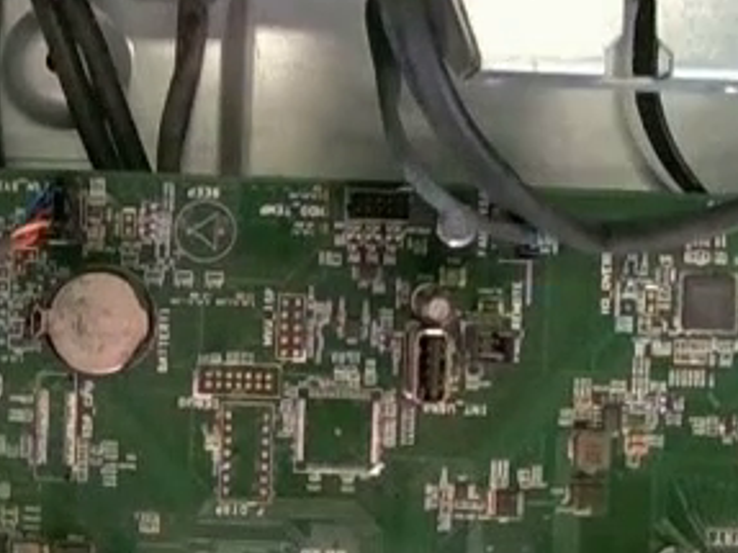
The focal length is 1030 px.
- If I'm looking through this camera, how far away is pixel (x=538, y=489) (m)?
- around 0.21 m
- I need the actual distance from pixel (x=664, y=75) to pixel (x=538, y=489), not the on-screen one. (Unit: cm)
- around 11 cm
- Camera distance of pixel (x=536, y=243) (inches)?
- around 8 in
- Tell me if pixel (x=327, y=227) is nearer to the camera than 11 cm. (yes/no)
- no
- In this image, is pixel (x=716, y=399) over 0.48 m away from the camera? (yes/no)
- no
